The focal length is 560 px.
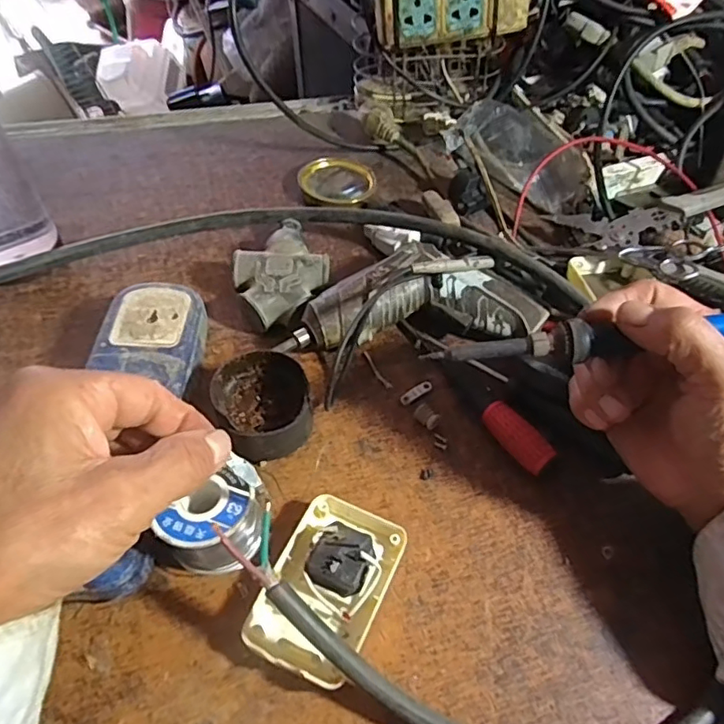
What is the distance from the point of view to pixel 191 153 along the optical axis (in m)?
0.544

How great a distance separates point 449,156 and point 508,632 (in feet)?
1.443

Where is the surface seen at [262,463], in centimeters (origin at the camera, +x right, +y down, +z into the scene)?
(-6.1, 6.4, 35.6)

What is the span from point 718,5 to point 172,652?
73.8cm

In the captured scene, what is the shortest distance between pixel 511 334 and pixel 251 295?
18.6cm

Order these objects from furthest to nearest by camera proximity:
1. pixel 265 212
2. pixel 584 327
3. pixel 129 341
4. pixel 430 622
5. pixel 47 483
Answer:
1. pixel 265 212
2. pixel 129 341
3. pixel 430 622
4. pixel 584 327
5. pixel 47 483

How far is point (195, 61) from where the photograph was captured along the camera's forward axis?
6.178ft

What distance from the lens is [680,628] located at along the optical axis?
0.300 m

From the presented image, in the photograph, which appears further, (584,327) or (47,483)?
(584,327)

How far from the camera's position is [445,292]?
40.1 cm

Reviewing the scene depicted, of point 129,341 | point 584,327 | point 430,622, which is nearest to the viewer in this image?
point 584,327

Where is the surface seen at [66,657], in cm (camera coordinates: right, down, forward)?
(-14.7, 14.9, 29.1)

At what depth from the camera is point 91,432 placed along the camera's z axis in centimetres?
22.4

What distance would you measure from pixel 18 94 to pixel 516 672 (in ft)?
4.774

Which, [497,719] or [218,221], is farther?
[218,221]

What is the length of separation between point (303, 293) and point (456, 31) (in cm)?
29.1

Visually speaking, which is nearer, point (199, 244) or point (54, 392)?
point (54, 392)

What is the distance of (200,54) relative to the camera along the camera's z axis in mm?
1845

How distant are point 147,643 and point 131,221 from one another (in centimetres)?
33.3

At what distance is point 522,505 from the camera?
1.117 feet

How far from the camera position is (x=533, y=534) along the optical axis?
0.329 m

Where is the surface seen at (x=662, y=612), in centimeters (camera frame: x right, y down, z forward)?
(17.8, 14.8, 30.6)

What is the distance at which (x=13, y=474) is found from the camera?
0.200 meters
